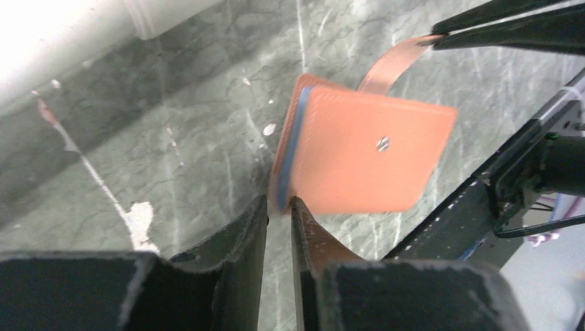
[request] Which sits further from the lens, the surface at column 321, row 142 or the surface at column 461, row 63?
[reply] The surface at column 461, row 63
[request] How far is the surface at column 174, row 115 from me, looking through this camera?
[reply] 14.2 cm
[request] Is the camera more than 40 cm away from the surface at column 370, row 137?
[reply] No
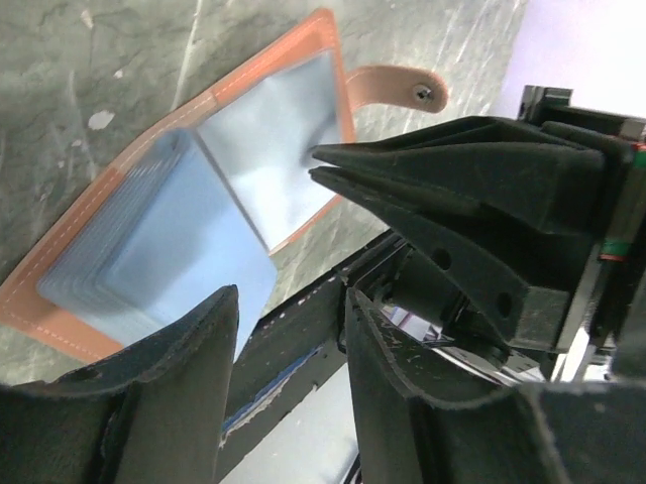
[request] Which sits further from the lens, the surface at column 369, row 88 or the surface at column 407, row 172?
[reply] The surface at column 369, row 88
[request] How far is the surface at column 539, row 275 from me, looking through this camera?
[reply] 12.6 cm
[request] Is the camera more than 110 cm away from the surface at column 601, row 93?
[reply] No
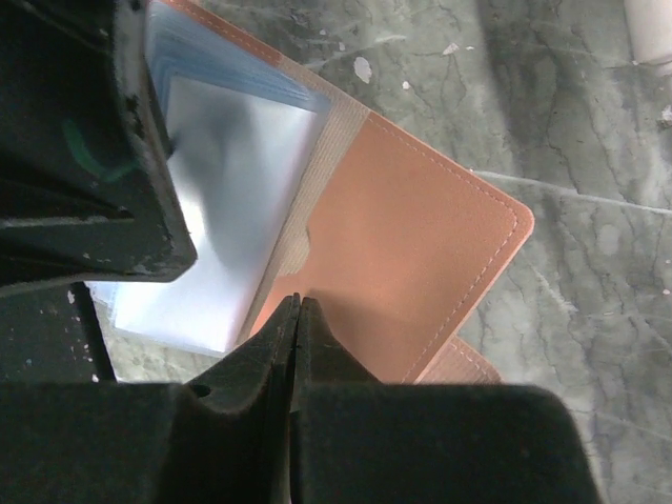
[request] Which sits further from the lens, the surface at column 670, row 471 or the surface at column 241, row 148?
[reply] The surface at column 670, row 471
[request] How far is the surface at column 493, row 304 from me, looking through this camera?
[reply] 16.5 cm
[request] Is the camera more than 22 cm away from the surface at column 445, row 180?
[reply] No
